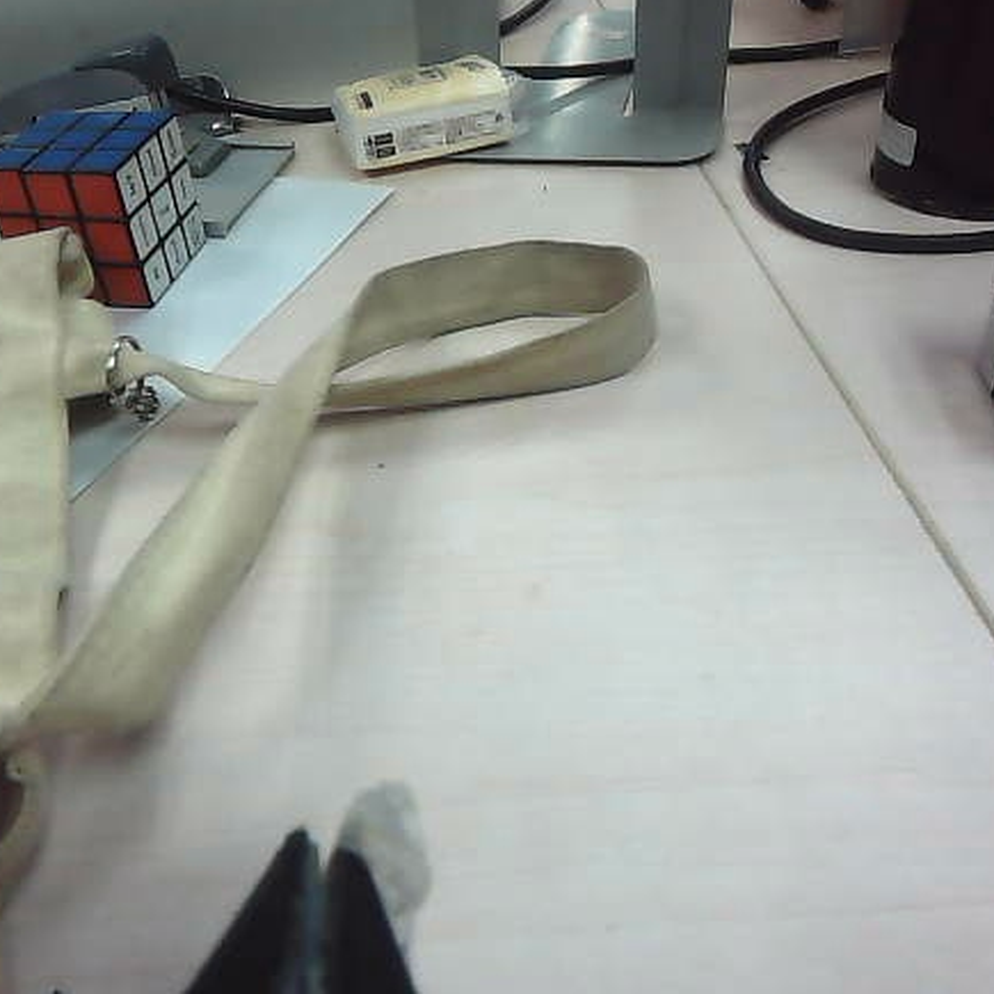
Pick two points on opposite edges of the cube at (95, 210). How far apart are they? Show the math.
True span ≈ 7.8 cm
Endpoints: (0, 234), (193, 186)
Apparent span = sqrt((193 - 0)^2 + (234 - 186)^2) = 199 px
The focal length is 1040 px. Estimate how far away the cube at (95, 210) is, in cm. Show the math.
Distance = focal length * true span / apparent span = 1040 * 7.8 / 199 = 40.8 cm
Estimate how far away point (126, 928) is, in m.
0.208
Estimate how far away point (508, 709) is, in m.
0.242
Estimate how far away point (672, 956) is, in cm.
19.4
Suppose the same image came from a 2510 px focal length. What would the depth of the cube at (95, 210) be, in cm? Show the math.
Distance = focal length * true span / apparent span = 2510 * 7.8 / 199 = 98.4 cm
